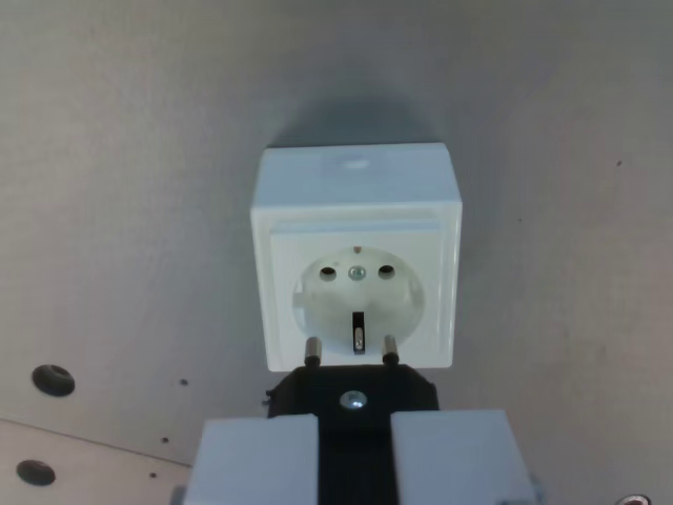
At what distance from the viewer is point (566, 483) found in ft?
0.975

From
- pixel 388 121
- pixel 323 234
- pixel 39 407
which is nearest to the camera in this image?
pixel 323 234

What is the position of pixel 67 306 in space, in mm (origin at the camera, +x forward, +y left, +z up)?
(252, 107, -18)

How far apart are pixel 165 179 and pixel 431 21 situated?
4.08 inches

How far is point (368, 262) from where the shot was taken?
7.98 inches

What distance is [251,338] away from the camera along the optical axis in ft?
0.847

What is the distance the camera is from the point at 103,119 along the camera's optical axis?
0.705 feet

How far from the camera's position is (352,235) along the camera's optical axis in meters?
0.180

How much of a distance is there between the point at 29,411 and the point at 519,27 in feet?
0.813

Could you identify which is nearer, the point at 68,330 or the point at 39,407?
the point at 68,330

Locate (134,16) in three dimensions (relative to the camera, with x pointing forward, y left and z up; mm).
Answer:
(199, 64, 75)

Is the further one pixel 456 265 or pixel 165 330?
pixel 165 330

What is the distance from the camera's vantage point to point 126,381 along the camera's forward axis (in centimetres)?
27.0

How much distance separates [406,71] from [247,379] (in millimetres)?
141

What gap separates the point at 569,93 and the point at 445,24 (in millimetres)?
47

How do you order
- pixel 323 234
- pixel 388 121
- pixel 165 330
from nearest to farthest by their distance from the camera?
pixel 323 234 < pixel 388 121 < pixel 165 330

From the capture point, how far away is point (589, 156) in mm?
219

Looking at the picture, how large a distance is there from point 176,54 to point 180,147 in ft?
0.102

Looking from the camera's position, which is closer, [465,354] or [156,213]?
[156,213]

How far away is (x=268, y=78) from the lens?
207mm

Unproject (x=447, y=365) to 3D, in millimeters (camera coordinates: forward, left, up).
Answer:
(205, -34, -34)

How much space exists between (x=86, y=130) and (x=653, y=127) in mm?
189

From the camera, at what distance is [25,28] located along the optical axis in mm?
201
